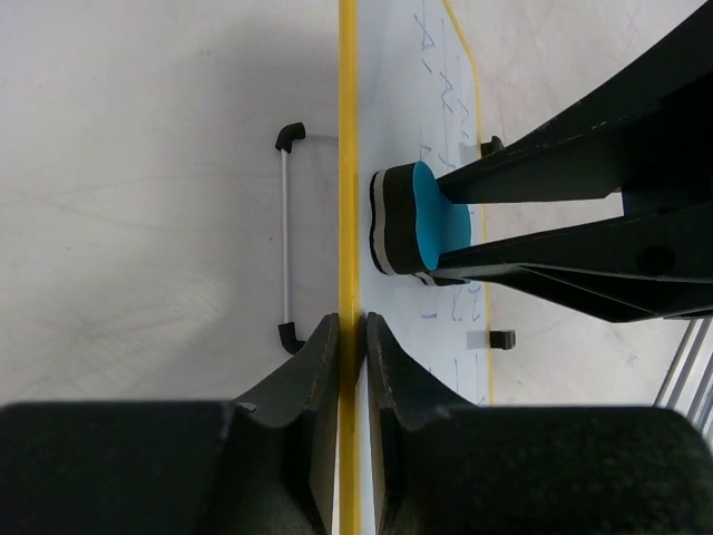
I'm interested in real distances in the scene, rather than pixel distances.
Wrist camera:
[INFO] spatial distance the spot at x=555, y=33 to the spot at x=202, y=173: 359 mm.
[INFO] range to the spot at x=651, y=187: 153 mm.
[INFO] distance from camera to the spot at x=685, y=224: 112 mm.
[INFO] true distance the spot at x=654, y=21 to the spot at x=448, y=304: 460 mm.
[INFO] the spot at x=555, y=33 distance from lens: 414 mm.
[INFO] nearest pick (the spot at x=654, y=21, the spot at x=196, y=356): The spot at x=196, y=356.
[INFO] the spot at x=448, y=304 distance from viewpoint: 246 mm.
[INFO] the spot at x=202, y=173 depth value: 277 mm.
